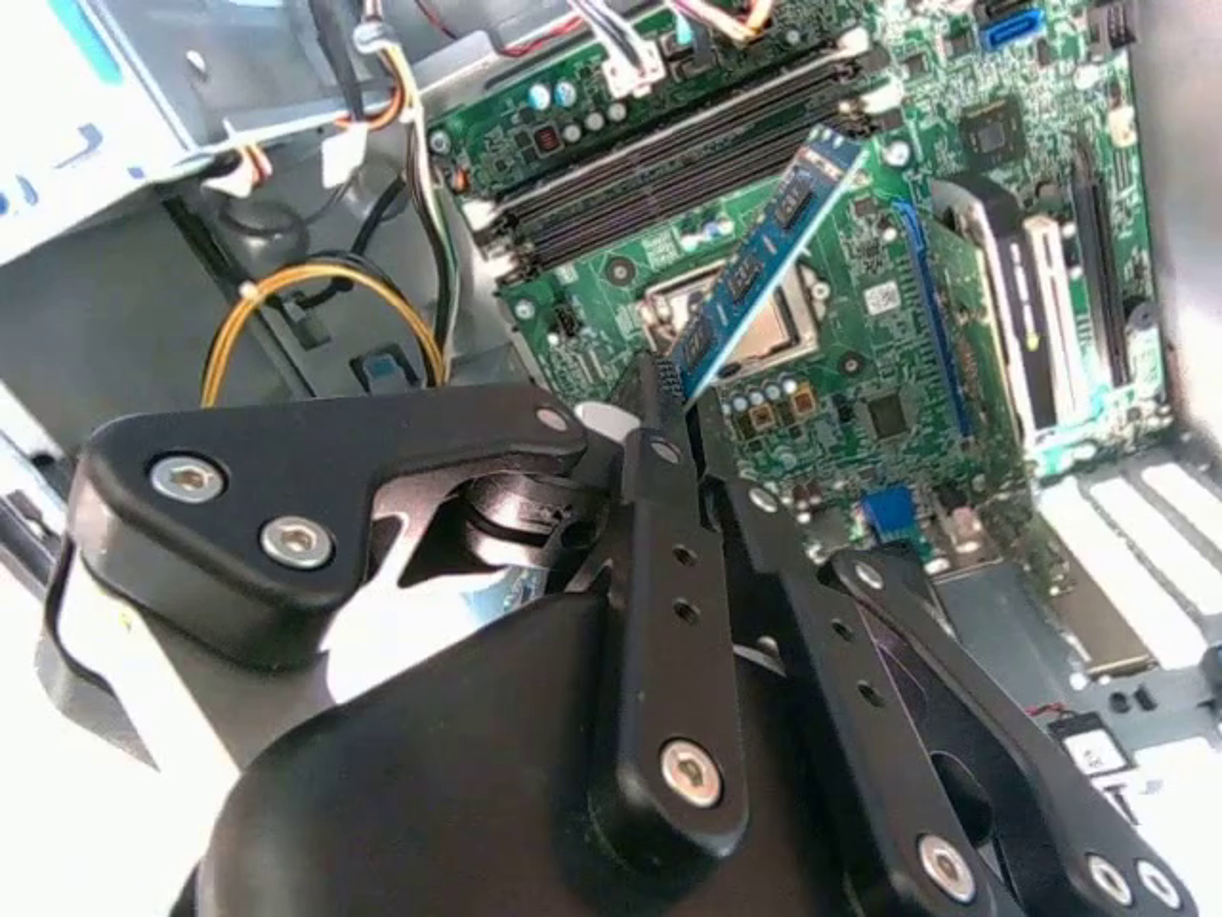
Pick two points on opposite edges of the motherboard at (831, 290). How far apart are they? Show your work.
Actual size ≈ 26.5 cm
Endpoints: (499, 290), (1154, 290)
Apparent size = 1154 - 499 = 655 px
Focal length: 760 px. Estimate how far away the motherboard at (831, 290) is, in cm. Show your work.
Distance = focal length * actual size / apparent size = 760 * 26.5 / 655 = 30.7 cm
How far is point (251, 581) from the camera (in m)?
0.069
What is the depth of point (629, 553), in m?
0.094
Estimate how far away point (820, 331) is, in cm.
31.7
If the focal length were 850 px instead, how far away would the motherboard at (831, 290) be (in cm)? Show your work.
Distance = focal length * actual size / apparent size = 850 * 26.5 / 655 = 34.4 cm
